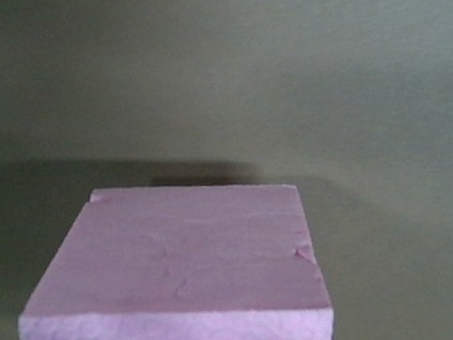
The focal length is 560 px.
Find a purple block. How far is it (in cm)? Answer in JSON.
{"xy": [176, 320], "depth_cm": 10.6}
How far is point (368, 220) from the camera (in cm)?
19.7
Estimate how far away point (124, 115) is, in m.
0.192
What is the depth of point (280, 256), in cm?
12.4
